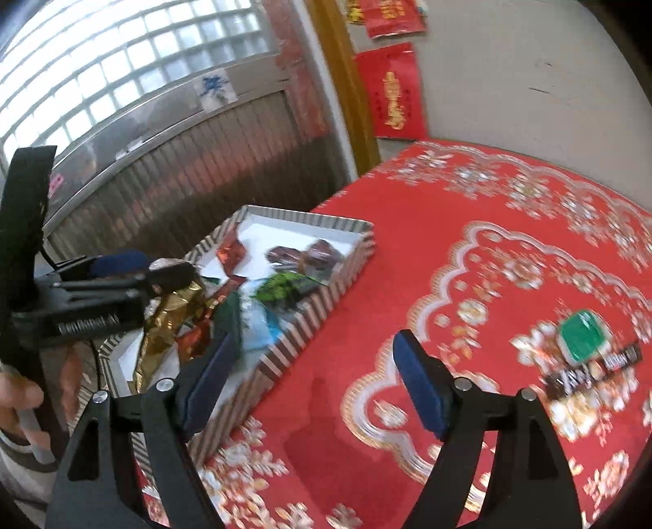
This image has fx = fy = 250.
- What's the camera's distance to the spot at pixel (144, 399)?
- Somewhere near 6.1 centimetres.
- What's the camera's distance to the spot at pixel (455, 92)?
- Somewhere near 38.8 centimetres.
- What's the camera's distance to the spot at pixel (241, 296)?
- Somewhere near 24.8 centimetres.
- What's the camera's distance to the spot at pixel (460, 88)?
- Somewhere near 37.3 centimetres.
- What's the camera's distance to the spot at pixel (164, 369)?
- Somewhere near 23.3 centimetres.
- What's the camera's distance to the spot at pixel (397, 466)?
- Somewhere near 12.0 centimetres.
